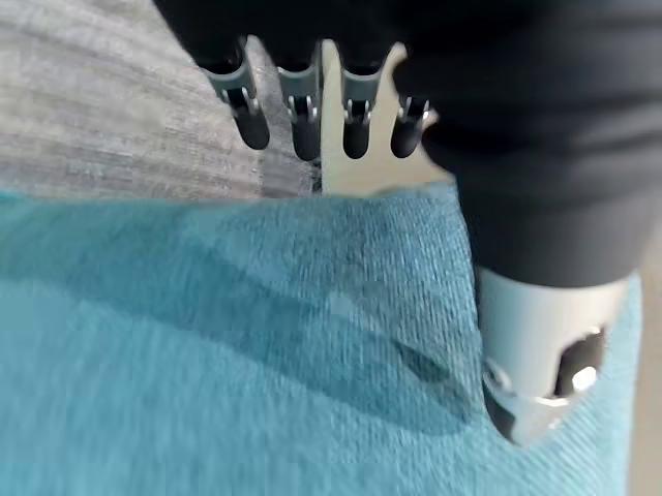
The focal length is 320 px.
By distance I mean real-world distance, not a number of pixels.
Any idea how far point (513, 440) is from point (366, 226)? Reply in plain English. They're about 8.7 centimeters apart.
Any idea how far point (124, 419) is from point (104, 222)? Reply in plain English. They're about 8.7 centimeters apart.
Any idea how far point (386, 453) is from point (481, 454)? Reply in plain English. They're about 2.8 centimeters apart.
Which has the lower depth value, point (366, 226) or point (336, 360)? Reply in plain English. Point (336, 360) is nearer the lens.
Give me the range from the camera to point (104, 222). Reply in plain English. Somewhere near 13.6 centimeters.
